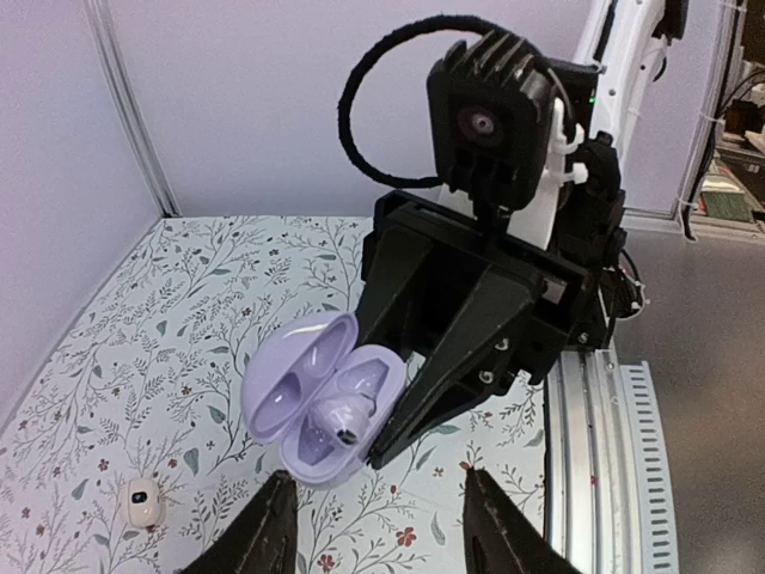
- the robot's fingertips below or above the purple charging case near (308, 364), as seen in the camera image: below
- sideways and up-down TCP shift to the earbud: left by 0.01 m / up by 0.01 m
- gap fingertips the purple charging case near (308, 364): 0.04 m
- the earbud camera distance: 0.11 m
